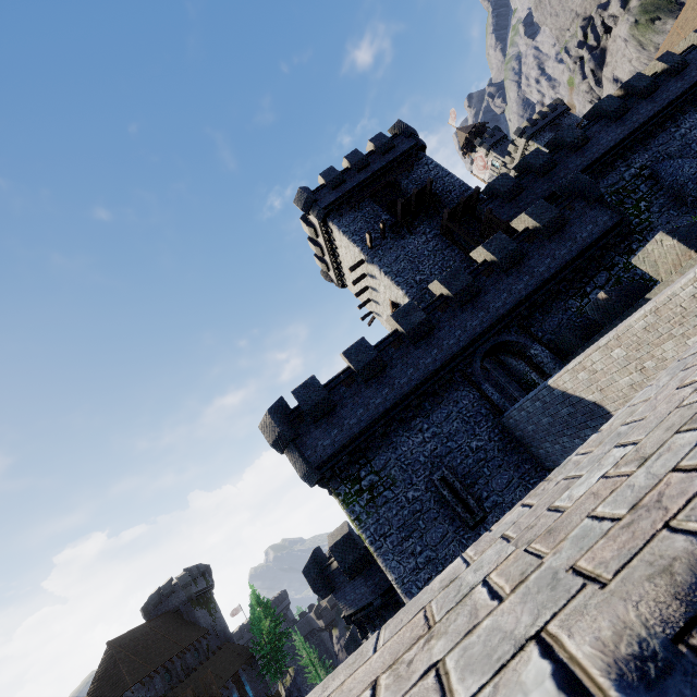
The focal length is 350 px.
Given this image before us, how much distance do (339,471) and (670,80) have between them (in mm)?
34534

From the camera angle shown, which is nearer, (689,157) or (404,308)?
(404,308)

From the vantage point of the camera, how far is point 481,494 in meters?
14.4

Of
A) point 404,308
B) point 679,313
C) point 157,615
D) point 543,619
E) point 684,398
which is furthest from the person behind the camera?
point 157,615

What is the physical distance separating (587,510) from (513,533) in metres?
0.31

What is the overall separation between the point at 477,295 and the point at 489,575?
1776 cm

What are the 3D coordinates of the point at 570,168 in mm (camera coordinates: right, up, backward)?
(14497, 11790, -22797)

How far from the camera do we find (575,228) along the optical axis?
17.9 metres

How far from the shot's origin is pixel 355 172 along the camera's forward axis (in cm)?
2788

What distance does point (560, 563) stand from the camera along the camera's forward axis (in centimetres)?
71

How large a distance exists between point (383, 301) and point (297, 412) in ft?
48.7

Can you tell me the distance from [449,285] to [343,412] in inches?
316

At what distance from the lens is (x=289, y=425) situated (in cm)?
1606

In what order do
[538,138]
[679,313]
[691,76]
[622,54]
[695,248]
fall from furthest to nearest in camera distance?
[622,54] → [538,138] → [691,76] → [695,248] → [679,313]

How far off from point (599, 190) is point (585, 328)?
8.73 metres

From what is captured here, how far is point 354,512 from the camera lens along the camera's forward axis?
14945mm

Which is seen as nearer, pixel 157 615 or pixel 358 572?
pixel 358 572

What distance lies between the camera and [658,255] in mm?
9547

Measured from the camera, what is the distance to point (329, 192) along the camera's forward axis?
2748 cm

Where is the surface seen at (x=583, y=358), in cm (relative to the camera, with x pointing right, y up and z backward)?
(543, -24, -807)

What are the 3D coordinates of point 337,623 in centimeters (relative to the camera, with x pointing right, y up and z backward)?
(-206, -4949, -6272)

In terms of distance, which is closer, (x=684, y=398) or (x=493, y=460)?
(x=684, y=398)

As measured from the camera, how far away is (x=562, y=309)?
1691 centimetres
